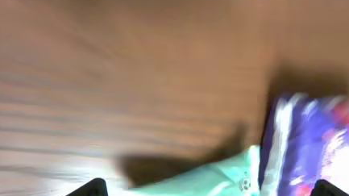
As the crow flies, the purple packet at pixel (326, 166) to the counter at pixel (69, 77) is 21 cm.
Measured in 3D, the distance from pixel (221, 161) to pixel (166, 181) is 5 cm.
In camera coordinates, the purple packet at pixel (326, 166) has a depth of 20 cm.
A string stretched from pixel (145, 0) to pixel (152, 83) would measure 6 cm.
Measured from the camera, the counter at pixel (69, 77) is 19 cm away.
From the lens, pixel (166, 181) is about 21 cm away.
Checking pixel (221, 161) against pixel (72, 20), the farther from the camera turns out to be pixel (221, 161).
